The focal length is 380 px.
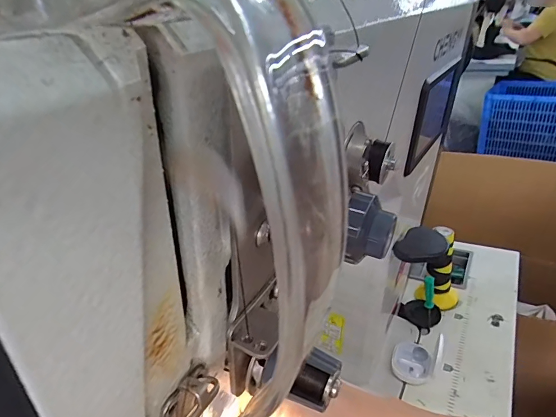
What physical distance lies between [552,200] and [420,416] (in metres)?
1.29

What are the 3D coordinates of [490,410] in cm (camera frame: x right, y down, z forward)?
(24.3, 23.1, 43.9)

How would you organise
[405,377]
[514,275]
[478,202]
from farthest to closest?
[478,202], [514,275], [405,377]

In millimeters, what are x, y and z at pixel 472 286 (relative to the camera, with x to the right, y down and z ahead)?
(310, 124, 613)

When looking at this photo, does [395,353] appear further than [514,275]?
No

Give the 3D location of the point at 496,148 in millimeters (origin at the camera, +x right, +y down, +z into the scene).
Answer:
(1375, -377, 2420)

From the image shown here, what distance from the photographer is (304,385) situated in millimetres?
135

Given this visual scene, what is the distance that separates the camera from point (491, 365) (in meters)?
0.48

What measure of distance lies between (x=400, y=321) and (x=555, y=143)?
2.28m

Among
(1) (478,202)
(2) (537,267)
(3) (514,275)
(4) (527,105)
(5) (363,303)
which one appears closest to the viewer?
(5) (363,303)

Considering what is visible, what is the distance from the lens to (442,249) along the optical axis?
36.9 cm

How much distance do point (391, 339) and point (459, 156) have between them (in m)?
0.89

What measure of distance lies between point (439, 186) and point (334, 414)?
49.77 inches

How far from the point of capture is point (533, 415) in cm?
67.9

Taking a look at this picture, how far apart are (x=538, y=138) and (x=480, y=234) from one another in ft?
4.33

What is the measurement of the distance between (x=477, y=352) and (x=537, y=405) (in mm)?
305

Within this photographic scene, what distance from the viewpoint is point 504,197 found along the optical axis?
128.2 cm

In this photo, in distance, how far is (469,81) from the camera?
2539mm

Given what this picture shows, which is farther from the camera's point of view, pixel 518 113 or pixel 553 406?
pixel 518 113

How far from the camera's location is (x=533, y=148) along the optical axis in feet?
7.66

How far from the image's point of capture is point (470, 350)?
50.6 cm

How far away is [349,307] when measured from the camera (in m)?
0.42
